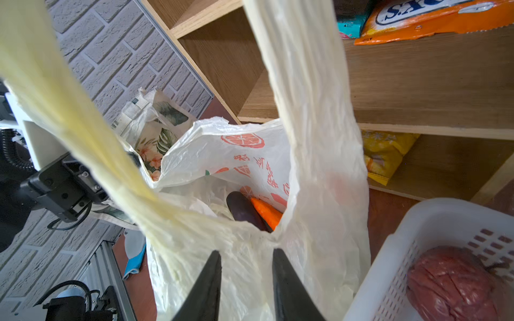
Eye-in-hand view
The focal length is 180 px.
1. If I exchange the positions of the cream canvas tote at pixel (156, 130) and the carrot at pixel (267, 213), which way does the carrot at pixel (267, 213) travel in this photo, right or left?
A. right
B. left
B
2. Should a gripper that must stay clear of the cream canvas tote at pixel (156, 130) avoid moving left from the carrot at pixel (267, 213), as seen by the camera?
A. yes
B. no
A
